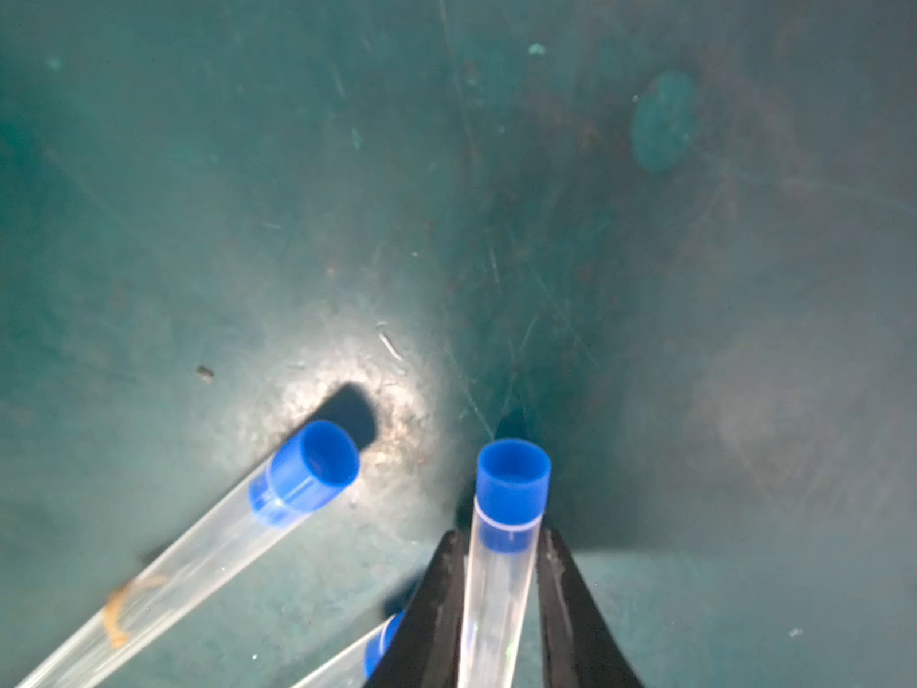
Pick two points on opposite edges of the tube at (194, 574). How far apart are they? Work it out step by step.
True span ≈ 1.6 cm
Endpoints: (170, 546), (210, 593)
Span in pixels = sqrt((210 - 170)^2 + (593 - 546)^2) = 62 px
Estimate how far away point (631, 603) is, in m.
0.104
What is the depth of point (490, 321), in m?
0.083
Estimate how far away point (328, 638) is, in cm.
11.1
